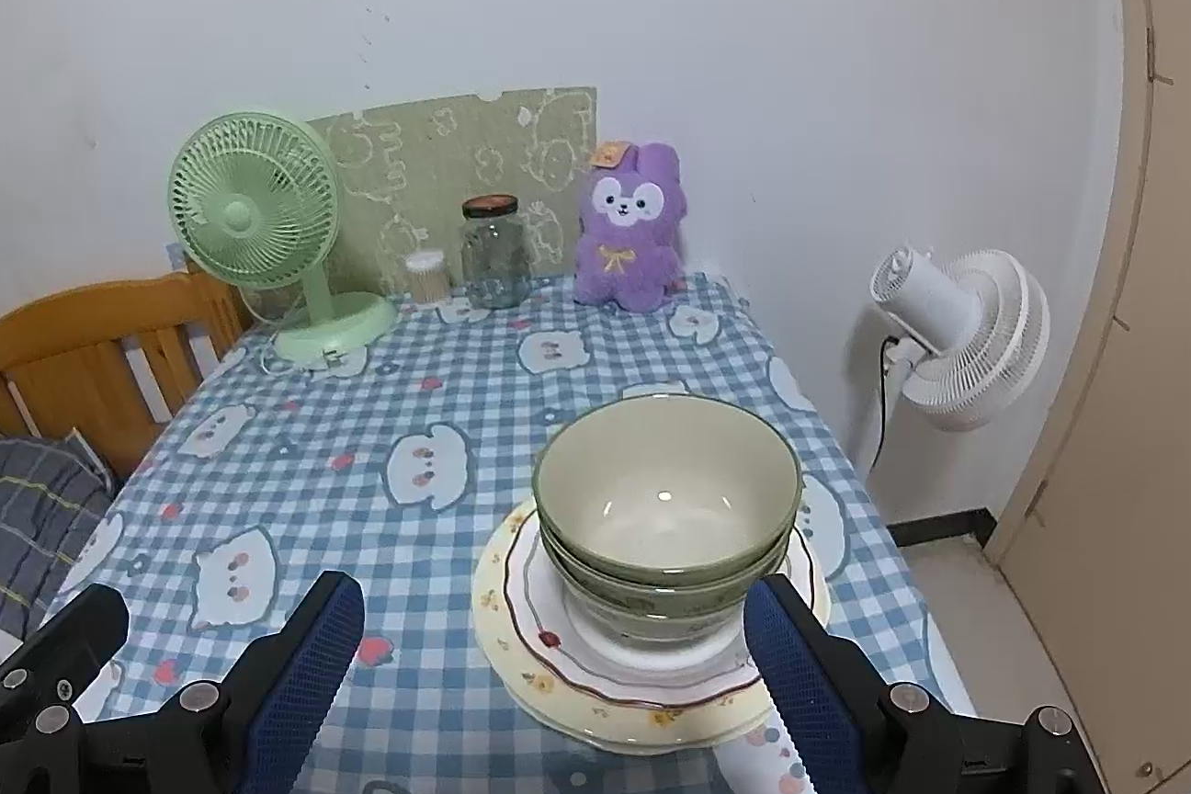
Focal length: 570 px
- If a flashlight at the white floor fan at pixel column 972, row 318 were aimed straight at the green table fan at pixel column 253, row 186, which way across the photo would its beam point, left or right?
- left
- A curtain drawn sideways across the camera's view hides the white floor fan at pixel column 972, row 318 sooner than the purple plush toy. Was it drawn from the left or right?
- right
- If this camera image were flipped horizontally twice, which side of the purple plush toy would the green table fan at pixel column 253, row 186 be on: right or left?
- left
